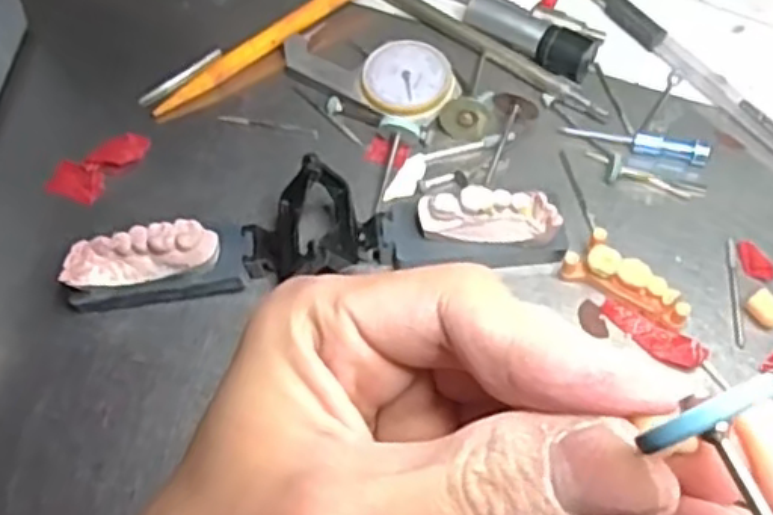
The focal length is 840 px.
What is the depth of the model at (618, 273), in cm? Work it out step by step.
Edge pixels: (566, 254), (690, 311)
True size across the line of sight ≈ 5.0 cm
Size in pixels = sqrt((690 - 566)^2 + (311 - 254)^2) = 136 px
Depth = focal length * true size / size in pixels = 840 * 5.0 / 136 = 30.9 cm
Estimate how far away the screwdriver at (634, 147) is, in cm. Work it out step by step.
Edge pixels: (561, 128), (709, 159)
True size across the line of sight ≈ 6.2 cm
Size in pixels = sqrt((709 - 561)^2 + (159 - 128)^2) = 151 px
Depth = focal length * true size / size in pixels = 840 * 6.2 / 151 = 34.5 cm
